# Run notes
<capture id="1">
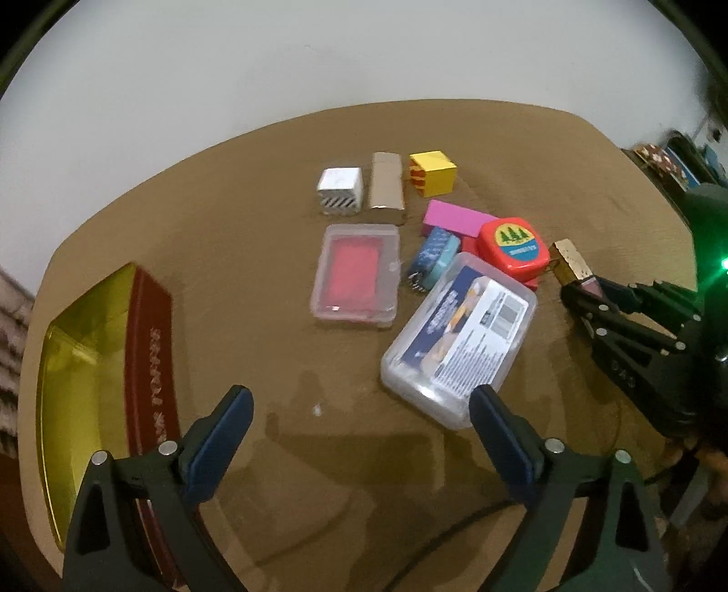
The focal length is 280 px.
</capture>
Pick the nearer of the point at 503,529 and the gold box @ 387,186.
The point at 503,529.
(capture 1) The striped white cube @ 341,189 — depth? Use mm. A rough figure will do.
212 millimeters.
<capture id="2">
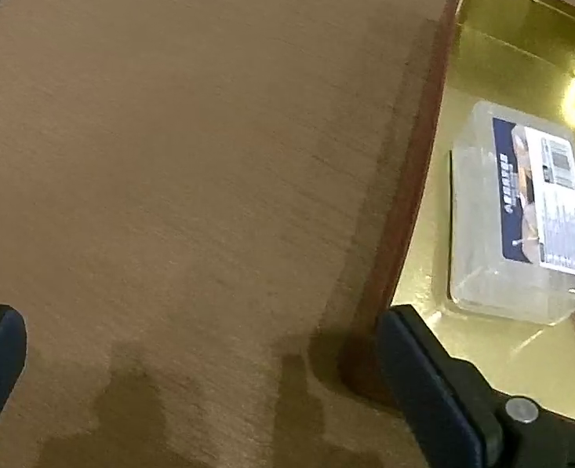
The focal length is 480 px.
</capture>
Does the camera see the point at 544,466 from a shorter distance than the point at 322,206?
Yes.
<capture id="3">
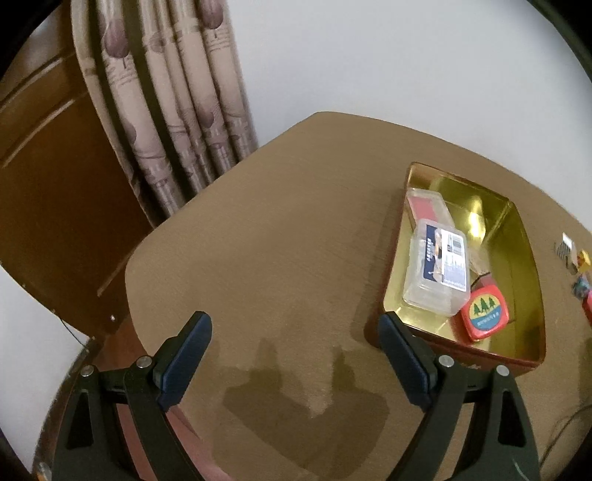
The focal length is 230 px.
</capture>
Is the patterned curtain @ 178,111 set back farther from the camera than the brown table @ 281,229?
Yes.
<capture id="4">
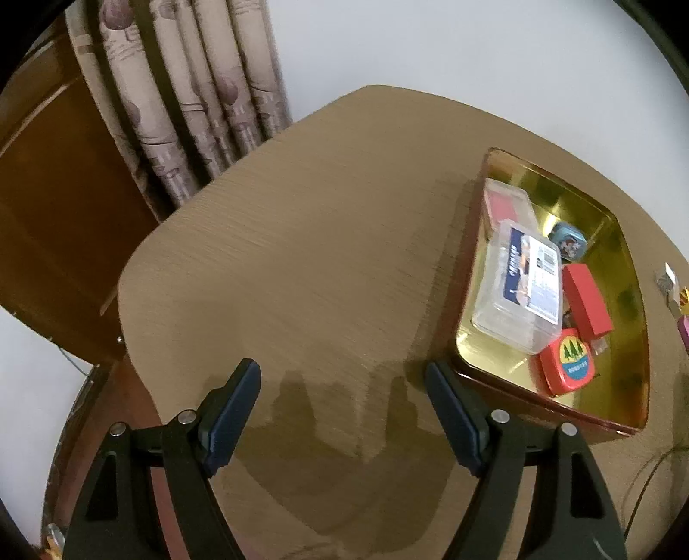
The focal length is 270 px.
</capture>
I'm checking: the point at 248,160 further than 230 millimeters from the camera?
Yes.
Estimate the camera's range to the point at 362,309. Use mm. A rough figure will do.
195 millimeters.
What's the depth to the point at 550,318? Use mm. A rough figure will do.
132 millimeters.
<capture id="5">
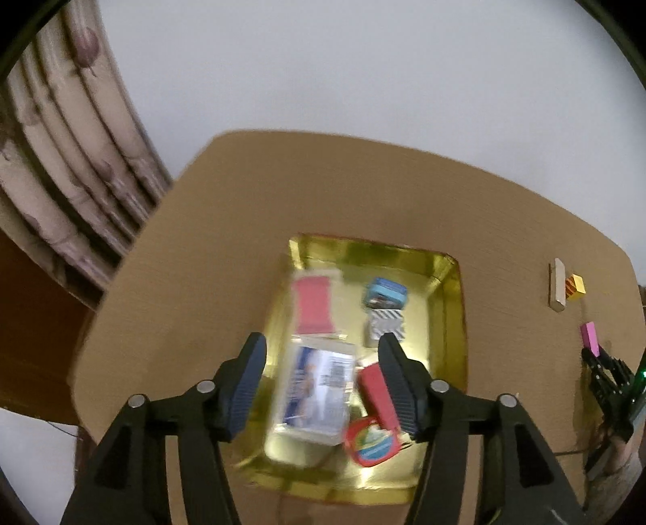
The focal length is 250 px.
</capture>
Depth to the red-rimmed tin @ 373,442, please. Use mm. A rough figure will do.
178 millimeters.
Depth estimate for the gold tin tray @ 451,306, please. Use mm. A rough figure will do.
234 millimeters.
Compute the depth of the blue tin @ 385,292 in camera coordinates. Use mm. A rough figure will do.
239 millimeters.
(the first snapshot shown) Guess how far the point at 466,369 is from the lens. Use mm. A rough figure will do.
137 millimeters.
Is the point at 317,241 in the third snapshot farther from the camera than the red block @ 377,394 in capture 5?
Yes.
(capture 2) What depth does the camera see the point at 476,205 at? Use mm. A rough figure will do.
181 millimeters.
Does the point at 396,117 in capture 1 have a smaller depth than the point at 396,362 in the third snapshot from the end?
No.
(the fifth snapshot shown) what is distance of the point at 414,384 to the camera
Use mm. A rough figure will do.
78 millimeters.
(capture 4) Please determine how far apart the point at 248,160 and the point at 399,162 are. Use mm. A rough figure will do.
205 millimeters.
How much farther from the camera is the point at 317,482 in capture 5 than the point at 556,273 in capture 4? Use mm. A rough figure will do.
32 millimeters.
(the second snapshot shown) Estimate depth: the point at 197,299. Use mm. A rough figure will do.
199 millimeters.
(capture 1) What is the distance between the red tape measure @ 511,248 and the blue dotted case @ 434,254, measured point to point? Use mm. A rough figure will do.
56 millimeters.
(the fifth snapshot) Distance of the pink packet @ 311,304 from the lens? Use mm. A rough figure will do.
248 millimeters.
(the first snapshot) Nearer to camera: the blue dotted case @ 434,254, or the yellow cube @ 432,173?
The blue dotted case.
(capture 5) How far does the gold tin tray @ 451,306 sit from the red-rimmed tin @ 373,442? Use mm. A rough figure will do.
154 millimeters.
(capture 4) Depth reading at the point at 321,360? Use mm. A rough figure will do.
177 millimeters.
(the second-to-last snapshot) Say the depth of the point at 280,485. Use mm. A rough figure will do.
134 millimeters.
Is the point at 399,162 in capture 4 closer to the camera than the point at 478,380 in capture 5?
No.
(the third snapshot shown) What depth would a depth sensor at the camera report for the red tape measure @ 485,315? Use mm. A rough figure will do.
152 millimeters.
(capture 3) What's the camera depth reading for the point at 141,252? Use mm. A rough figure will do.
292 millimeters.
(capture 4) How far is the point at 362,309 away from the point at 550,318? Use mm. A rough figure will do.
134 millimeters.
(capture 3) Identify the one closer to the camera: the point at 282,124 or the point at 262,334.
The point at 262,334.
